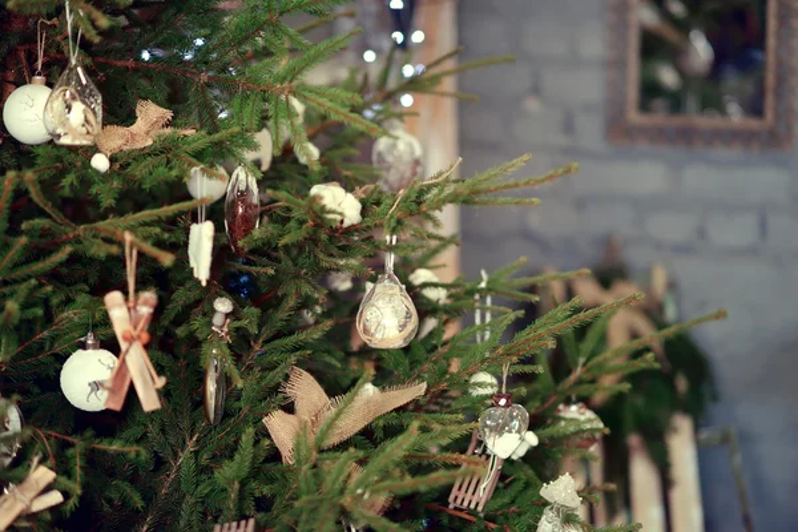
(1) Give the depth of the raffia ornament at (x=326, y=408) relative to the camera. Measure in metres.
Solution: 1.35
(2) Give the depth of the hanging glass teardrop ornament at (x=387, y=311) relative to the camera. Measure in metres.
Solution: 1.36
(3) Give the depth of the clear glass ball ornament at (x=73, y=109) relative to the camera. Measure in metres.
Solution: 1.25
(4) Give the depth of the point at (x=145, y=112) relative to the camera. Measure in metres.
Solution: 1.30
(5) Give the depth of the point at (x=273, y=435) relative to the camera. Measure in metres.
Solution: 1.35
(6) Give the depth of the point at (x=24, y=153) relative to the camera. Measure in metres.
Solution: 1.37
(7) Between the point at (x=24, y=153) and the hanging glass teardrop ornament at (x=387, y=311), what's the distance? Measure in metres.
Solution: 0.41
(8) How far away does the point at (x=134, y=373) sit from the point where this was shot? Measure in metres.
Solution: 1.20
